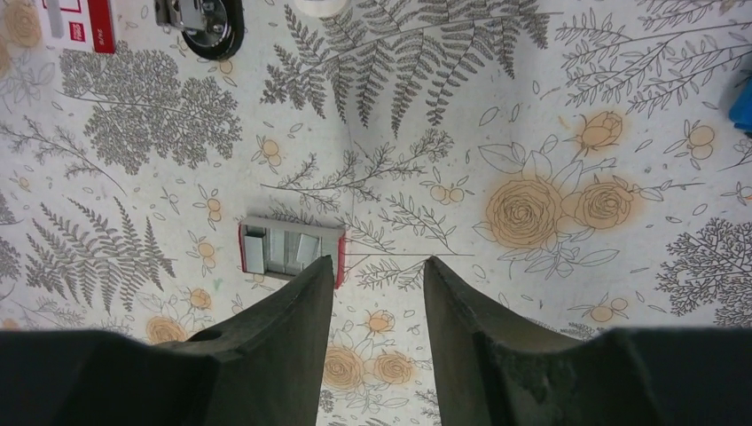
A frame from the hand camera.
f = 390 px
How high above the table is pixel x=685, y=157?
0.0 centimeters

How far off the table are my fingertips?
8.4 centimeters

